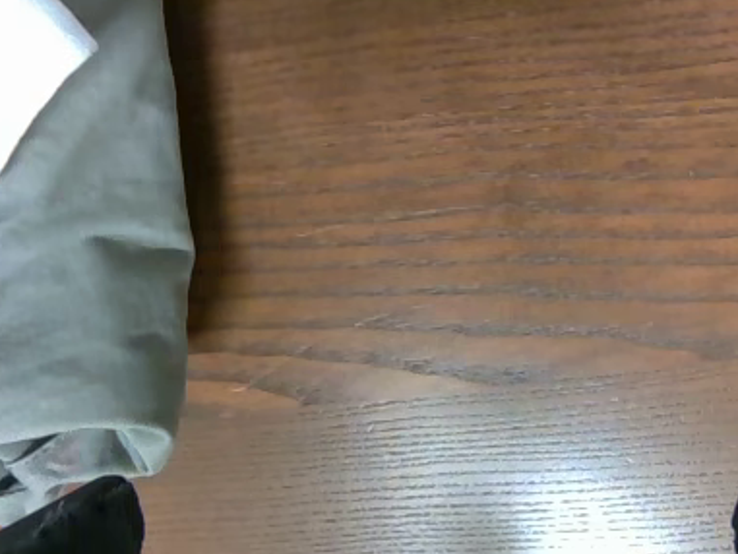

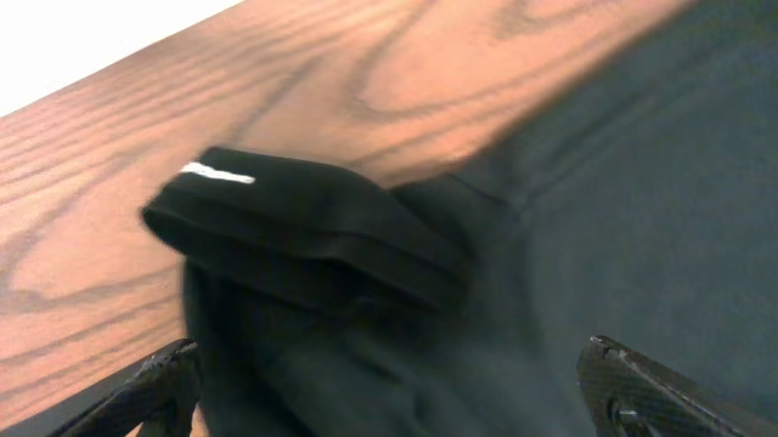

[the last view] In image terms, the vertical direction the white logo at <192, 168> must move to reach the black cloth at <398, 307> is down.
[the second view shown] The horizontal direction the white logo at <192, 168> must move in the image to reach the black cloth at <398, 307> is right.
